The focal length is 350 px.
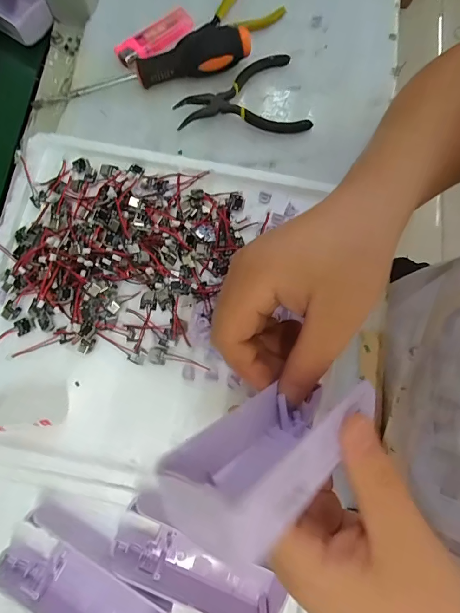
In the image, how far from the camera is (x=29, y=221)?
0.930 ft

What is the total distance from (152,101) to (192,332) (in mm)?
221

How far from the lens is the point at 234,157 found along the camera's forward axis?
0.323m

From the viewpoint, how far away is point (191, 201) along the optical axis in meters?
0.288

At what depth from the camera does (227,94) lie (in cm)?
32.3

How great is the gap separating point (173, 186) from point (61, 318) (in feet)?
0.453

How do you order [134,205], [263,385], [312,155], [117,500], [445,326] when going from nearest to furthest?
[263,385]
[445,326]
[117,500]
[134,205]
[312,155]

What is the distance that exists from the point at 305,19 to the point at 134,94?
0.609 feet

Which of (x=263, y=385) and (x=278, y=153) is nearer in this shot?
(x=263, y=385)

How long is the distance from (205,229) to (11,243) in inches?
6.04

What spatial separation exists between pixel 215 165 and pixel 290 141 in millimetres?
81

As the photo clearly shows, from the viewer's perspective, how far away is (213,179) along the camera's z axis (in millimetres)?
291

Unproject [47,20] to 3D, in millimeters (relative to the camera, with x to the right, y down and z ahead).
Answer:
(-177, -277, 342)

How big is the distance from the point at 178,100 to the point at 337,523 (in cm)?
35.2

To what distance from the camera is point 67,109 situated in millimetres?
325

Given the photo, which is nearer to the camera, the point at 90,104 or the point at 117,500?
the point at 117,500

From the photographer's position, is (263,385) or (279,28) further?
(279,28)

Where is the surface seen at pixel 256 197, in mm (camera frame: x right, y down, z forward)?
(22, -91, 293)

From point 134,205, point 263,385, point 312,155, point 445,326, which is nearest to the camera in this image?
point 263,385

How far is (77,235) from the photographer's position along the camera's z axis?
27.2 centimetres

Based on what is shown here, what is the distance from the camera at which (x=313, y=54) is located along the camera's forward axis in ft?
1.135

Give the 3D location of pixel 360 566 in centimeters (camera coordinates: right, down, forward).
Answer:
(5.3, 10.6, 14.4)

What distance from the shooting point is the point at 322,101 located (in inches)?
13.18
